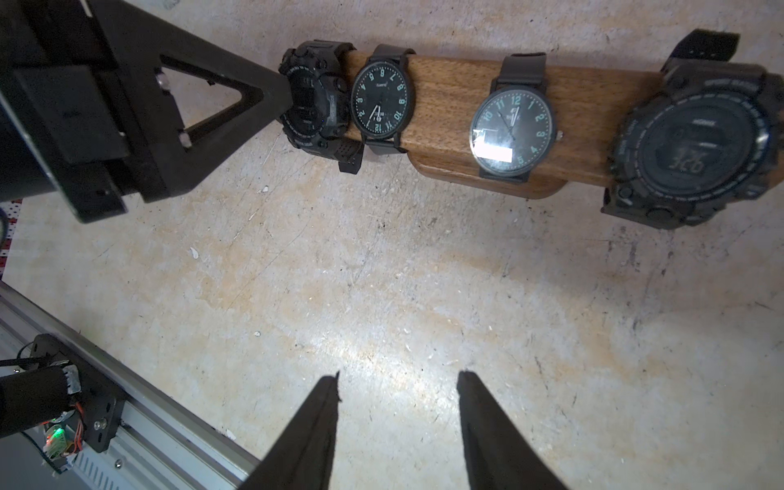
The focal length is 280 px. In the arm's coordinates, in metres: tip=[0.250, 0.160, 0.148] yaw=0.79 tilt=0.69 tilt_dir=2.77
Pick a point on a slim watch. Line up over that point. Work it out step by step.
Slim watch: at (382, 92)
Where the gripper would land: (448, 334)
Gap right in the picture ≈ -0.022 m
Gap up in the picture ≈ 0.142 m
Picture right, in the arm's axes = (cos(yaw), sin(yaw)) = (cos(0.79), sin(0.79)) = (0.704, 0.710)
Picture up, in the arm's axes = (-sin(yaw), cos(yaw)) = (-0.710, 0.704)
Move = gap right × picture right + gap up × picture up = -0.022 × (0.704, 0.710) + 0.142 × (-0.710, 0.704) = (-0.116, 0.084) m
Goal = tip + move = (0.250, 0.160) + (-0.116, 0.084) = (0.134, 0.244) m
Distance to move = √((-0.116)² + 0.084²) = 0.143 m
Lined up to begin with (within 0.02 m)? 0.143 ≥ 0.02, so no
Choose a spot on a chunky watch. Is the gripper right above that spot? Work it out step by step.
Chunky watch: at (314, 121)
Where the gripper would land: (448, 334)
Gap right in the picture ≈ -0.067 m
Gap up in the picture ≈ 0.131 m
Picture right, in the arm's axes = (cos(yaw), sin(yaw)) = (cos(0.79), sin(0.79)) = (0.704, 0.710)
Picture up, in the arm's axes = (-sin(yaw), cos(yaw)) = (-0.710, 0.704)
Move = gap right × picture right + gap up × picture up = -0.067 × (0.704, 0.710) + 0.131 × (-0.710, 0.704) = (-0.140, 0.045) m
Goal = tip + move = (0.250, 0.160) + (-0.140, 0.045) = (0.110, 0.205) m
Distance to move = √((-0.140)² + 0.045²) = 0.147 m
Lined up (within 0.02 m)? 0.147 ≥ 0.02, so no
